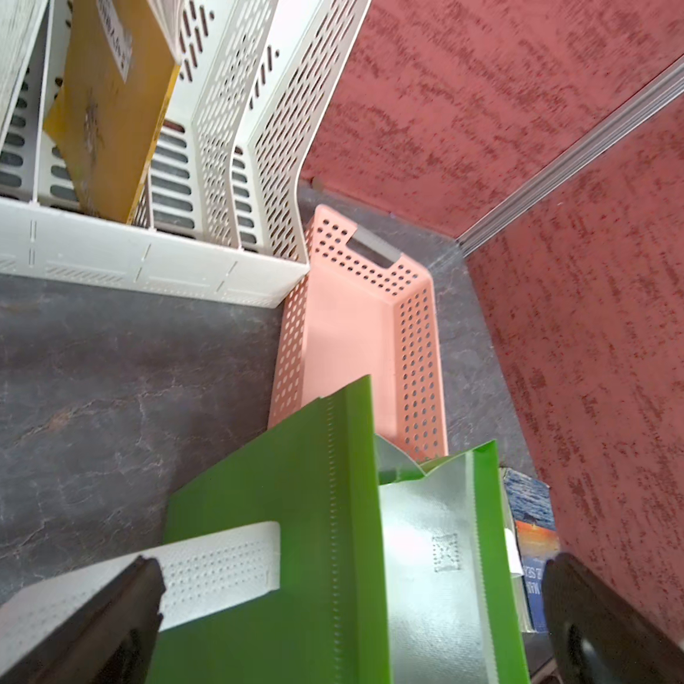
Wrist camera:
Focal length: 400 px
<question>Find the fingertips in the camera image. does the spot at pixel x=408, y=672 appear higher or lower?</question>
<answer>lower</answer>
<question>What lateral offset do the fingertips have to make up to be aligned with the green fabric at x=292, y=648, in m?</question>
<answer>0.023 m to the left</answer>
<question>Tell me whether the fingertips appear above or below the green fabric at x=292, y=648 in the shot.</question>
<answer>above</answer>
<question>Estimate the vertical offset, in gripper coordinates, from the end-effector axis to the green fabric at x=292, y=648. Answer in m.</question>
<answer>0.076 m down</answer>
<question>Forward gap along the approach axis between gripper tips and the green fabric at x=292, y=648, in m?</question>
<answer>0.025 m</answer>
